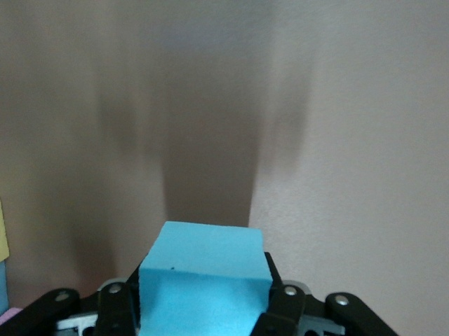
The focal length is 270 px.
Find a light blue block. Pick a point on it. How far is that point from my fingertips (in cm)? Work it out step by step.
Where the fingertips would meet: pixel (209, 273), depth ≈ 16.4 cm
Light blue block: pixel (206, 280), depth ≈ 11.7 cm
Ahead = object depth - fingertip depth = 11.7 - 16.4 = -4.7 cm
Right of the fingertips ≈ 0.2 cm
Down from the fingertips ≈ -1.5 cm
Total distance = sqrt(ahead^2 + right^2 + down^2) = sqrt((-4.7)^2 + 0.2^2 + (-1.5)^2) = 4.9 cm
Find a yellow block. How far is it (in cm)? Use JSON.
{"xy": [3, 243], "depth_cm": 23.7}
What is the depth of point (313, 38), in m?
0.173
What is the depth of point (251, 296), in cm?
11.8
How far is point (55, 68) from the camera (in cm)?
19.3
